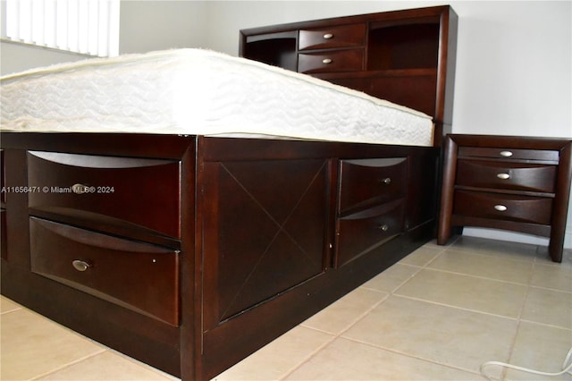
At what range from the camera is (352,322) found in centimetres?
137

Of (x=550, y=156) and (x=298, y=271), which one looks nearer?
(x=298, y=271)

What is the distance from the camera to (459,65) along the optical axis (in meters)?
2.83

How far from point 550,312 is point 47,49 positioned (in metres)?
2.87

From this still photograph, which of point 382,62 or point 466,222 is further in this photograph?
point 382,62

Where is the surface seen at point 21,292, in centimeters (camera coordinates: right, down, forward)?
(-84, 32, 142)

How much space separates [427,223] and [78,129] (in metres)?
2.00

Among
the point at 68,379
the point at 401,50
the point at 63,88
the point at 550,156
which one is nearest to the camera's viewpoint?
the point at 68,379

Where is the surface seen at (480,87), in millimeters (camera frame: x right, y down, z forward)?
(1205, -640, 2775)

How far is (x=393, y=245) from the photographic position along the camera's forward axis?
2.05m

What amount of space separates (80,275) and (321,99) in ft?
2.78

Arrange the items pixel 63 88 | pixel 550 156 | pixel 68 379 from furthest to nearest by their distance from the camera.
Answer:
pixel 550 156 > pixel 63 88 > pixel 68 379

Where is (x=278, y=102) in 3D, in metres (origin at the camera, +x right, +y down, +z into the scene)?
(-0.02, -0.23, 1.18)

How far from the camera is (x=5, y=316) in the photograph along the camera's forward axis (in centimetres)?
134

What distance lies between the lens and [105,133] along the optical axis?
43.1 inches

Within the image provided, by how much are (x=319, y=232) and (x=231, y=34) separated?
2.90 metres

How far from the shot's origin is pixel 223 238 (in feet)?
3.35

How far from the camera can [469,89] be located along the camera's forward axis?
9.21 feet

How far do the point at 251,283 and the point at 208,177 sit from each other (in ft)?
1.03

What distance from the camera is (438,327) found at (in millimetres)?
1359

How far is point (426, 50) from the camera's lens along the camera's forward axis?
2.98 m

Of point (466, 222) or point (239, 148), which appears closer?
point (239, 148)

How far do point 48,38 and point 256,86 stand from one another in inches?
84.8
